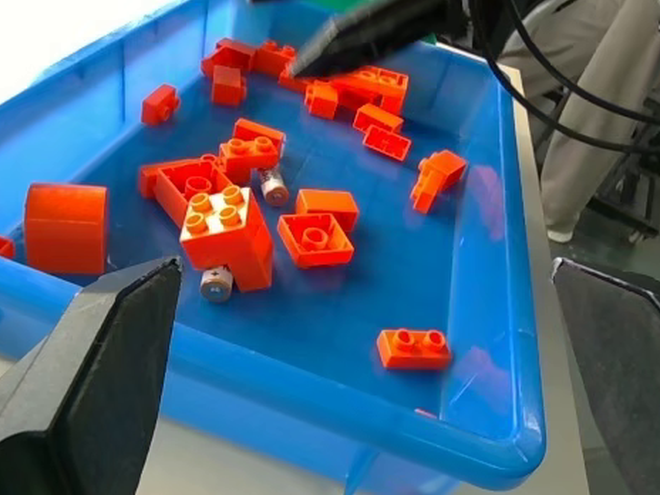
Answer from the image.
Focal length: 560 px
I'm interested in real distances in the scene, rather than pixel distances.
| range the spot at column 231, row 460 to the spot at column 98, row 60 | 207 millimeters. |
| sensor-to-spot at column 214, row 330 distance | 241 millimeters. |
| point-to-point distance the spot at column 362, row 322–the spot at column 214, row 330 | 69 millimeters. |
